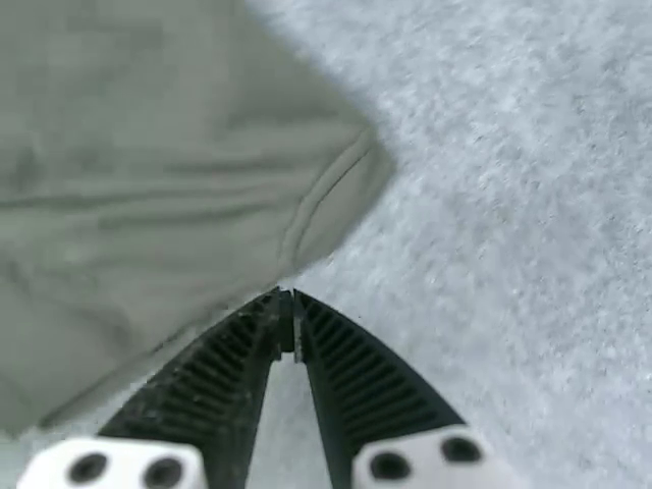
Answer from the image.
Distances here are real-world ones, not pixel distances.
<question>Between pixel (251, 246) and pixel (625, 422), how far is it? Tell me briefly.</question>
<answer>I'd say 26.3 cm.</answer>
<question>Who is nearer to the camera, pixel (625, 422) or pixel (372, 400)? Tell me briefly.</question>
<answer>Pixel (372, 400) is closer to the camera.</answer>
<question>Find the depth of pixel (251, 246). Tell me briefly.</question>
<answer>Its depth is about 20.7 cm.</answer>
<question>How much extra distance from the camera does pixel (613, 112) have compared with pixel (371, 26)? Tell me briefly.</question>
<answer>2.8 cm.</answer>
